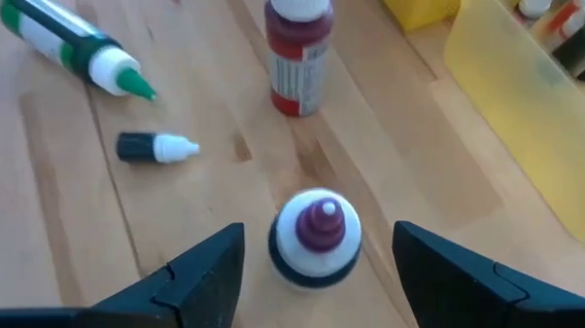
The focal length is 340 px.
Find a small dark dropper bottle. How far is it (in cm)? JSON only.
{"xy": [158, 147], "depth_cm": 20.0}
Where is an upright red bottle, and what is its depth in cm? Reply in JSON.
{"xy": [299, 51], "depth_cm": 16.6}
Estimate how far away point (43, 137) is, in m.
0.218
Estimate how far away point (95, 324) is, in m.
0.036
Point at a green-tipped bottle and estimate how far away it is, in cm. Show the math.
Pixel: (70, 46)
Opposite edges: (66, 67), (92, 25)
Apparent size = √((92 - 66)² + (67 - 25)²) = 49 px
Physical size ≈ 3.2 cm
Distance = focal length · physical size / apparent size = 340 · 3.2 / 49 = 22.2 cm
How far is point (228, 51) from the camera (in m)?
0.243
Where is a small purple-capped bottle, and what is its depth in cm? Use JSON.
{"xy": [316, 235], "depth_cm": 9.9}
